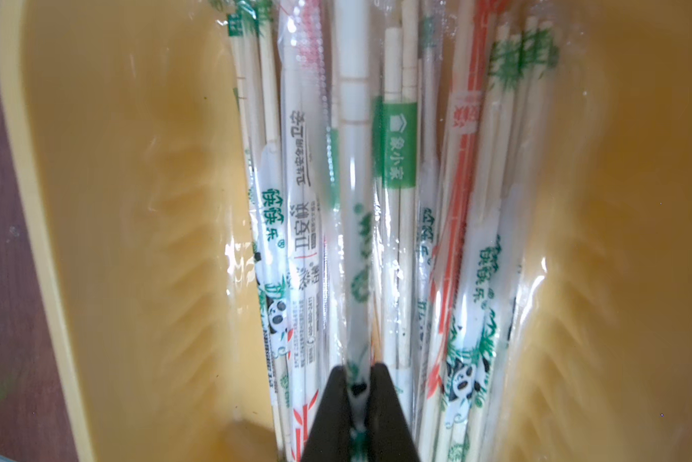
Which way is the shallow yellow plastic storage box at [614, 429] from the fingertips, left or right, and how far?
Something like 74 millimetres right.

